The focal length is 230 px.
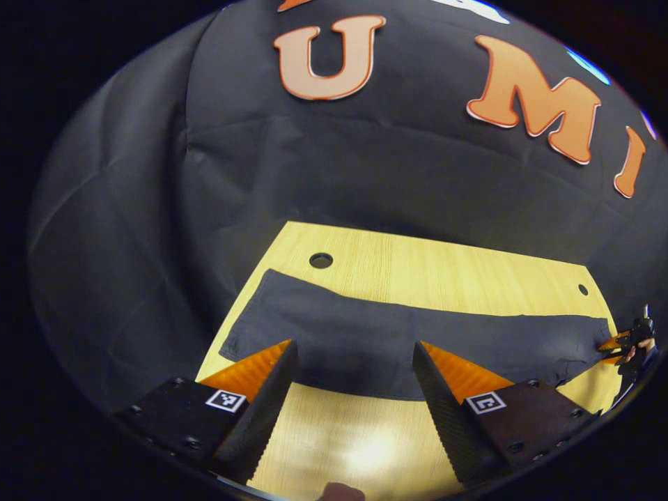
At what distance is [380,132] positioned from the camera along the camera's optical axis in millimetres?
344

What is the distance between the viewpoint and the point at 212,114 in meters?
0.37

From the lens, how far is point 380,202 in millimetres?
456

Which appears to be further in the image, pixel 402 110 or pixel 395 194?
pixel 395 194

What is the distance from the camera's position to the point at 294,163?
0.43 metres

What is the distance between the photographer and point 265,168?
459 mm

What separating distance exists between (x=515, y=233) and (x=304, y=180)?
529 millimetres

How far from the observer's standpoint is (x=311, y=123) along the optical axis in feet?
1.19

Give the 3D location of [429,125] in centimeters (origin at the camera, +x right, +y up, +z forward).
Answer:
(16.1, 25.2, 30.9)

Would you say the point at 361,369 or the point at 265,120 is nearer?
the point at 361,369

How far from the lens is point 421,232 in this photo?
0.49 meters

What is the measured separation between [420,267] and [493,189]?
0.25 m

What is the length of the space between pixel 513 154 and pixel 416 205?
9.96 inches

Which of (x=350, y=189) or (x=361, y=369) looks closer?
(x=361, y=369)

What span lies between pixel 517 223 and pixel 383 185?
34.4 cm

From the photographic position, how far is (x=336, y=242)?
0.49m

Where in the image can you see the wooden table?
(441, 271)

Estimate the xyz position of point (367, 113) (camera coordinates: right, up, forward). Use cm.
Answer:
(5.2, 27.7, 32.2)
